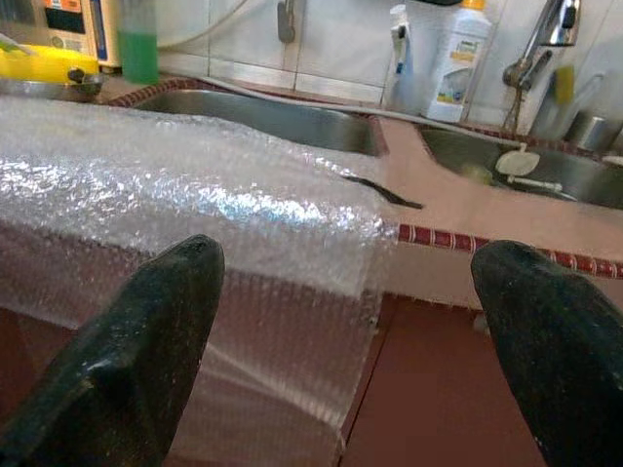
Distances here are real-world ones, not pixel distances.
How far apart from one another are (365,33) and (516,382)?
83.8cm

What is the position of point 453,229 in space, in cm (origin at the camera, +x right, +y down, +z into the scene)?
(13.7, -0.4, 37.7)

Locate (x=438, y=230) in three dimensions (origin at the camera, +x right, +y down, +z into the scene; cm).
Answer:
(12.0, -0.3, 37.1)

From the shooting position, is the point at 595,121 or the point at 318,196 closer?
the point at 318,196

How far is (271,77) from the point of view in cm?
84.7

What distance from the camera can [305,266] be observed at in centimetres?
35.9

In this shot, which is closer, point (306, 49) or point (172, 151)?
point (172, 151)

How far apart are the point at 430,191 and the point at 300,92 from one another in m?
0.500

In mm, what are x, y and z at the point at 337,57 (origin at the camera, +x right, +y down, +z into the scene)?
(55, -372, 817)

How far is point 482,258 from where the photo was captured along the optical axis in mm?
100

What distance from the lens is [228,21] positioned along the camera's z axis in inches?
31.47

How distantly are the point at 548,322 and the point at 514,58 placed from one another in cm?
89.1

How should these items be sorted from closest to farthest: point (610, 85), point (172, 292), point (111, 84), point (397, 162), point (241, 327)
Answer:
1. point (172, 292)
2. point (241, 327)
3. point (397, 162)
4. point (111, 84)
5. point (610, 85)

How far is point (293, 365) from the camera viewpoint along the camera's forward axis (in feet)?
1.397

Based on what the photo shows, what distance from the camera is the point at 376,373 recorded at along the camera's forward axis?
0.538 metres

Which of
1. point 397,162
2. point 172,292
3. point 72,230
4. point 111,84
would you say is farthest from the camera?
point 111,84

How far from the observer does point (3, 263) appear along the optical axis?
16.41 inches

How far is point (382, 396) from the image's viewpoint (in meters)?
0.562

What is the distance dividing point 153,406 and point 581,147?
0.954 metres

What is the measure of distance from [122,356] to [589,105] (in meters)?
0.969

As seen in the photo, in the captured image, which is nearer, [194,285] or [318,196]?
[194,285]

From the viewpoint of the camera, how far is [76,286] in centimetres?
42.4

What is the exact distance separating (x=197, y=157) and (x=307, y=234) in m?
0.142
